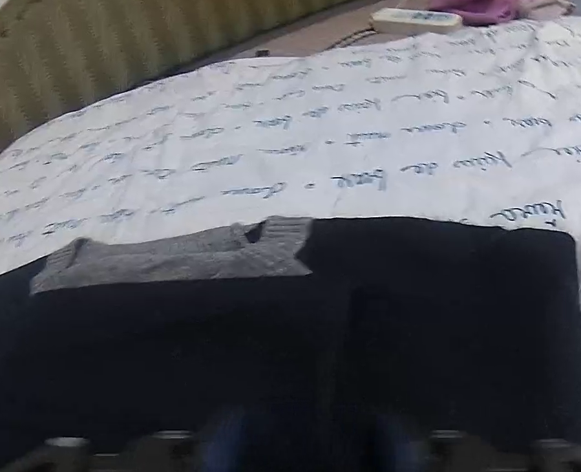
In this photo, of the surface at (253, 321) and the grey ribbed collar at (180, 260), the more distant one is the grey ribbed collar at (180, 260).
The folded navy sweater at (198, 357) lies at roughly 191 mm from the camera.
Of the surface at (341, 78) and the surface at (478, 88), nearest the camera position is the surface at (478, 88).
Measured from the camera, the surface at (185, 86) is 628 mm away.
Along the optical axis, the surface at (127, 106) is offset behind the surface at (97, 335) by 428 mm.
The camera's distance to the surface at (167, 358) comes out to 196 mm.
